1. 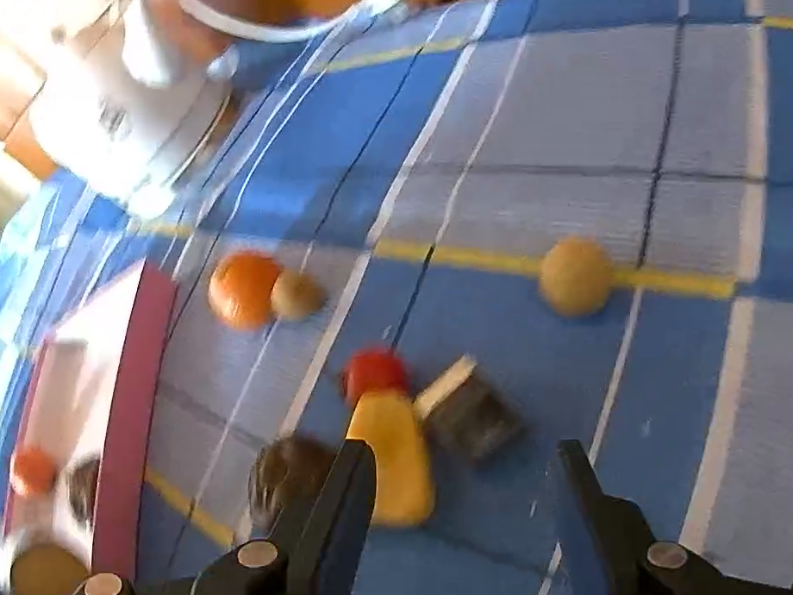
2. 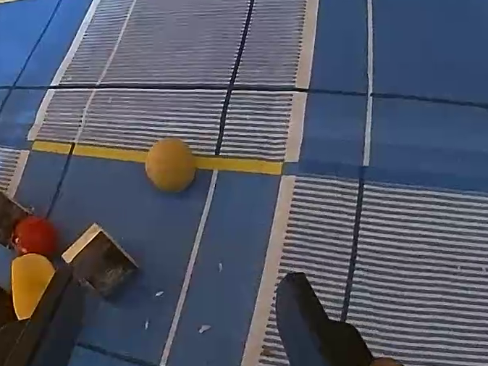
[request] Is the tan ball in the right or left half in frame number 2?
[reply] left
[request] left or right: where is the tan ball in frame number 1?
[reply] right
